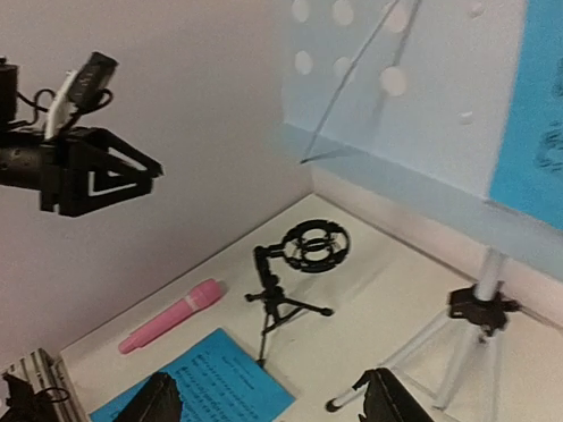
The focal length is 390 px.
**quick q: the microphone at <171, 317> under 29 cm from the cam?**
No

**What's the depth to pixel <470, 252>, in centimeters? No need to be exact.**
Roughly 68 cm

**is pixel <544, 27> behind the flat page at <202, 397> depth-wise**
No

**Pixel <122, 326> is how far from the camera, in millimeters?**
Roughly 733 mm

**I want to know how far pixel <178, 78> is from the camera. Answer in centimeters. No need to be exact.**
Roughly 64 cm

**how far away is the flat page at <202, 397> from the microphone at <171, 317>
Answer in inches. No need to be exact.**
Roughly 7 in

